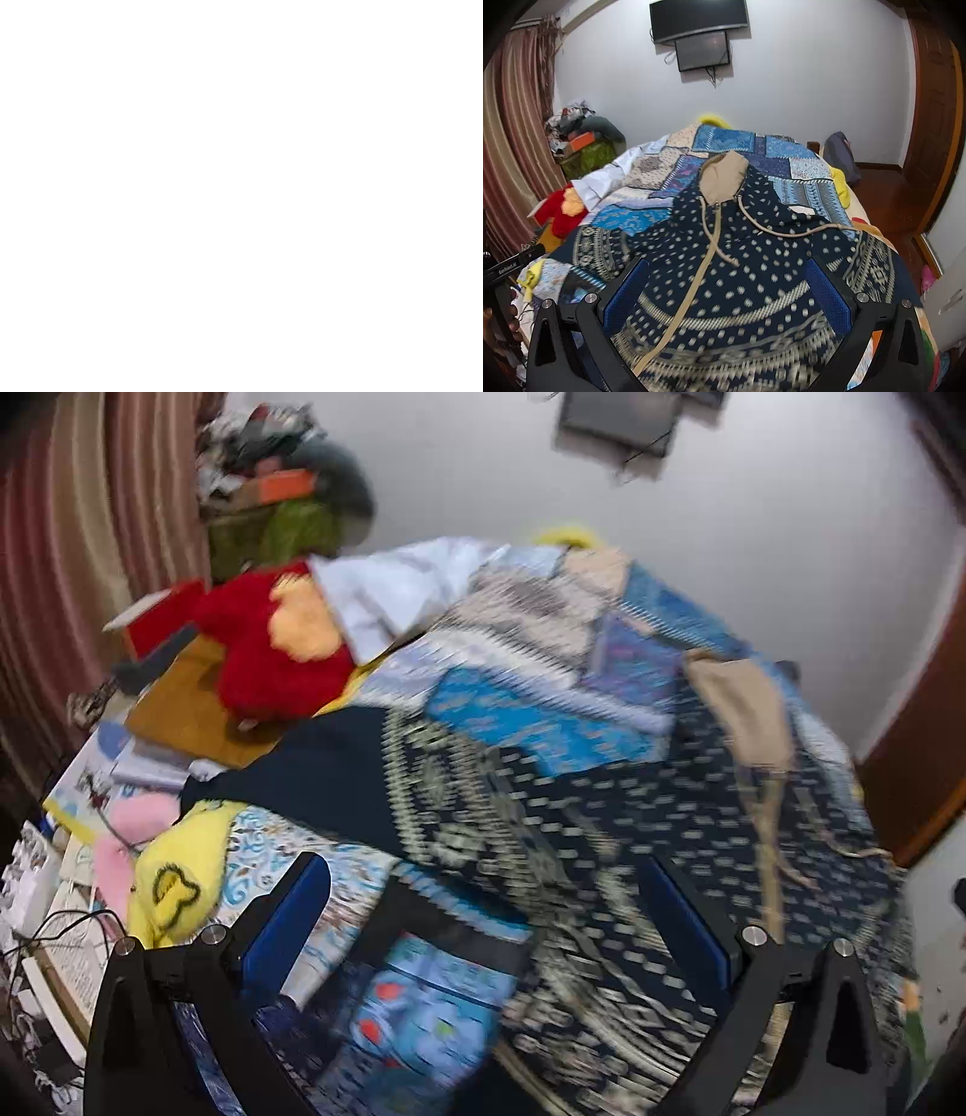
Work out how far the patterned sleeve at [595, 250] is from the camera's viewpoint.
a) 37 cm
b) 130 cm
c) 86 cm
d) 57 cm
a

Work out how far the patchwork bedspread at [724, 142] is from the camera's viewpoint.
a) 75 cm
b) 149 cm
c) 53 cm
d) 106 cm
a

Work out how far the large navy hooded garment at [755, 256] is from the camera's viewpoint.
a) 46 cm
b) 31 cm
b

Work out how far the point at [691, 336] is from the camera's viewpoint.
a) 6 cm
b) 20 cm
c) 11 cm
b

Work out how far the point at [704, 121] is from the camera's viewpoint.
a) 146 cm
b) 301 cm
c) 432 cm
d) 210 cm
a

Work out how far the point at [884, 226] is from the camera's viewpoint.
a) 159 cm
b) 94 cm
b

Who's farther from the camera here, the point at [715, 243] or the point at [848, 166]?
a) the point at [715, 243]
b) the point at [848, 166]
b

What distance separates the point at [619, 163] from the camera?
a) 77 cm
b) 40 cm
a

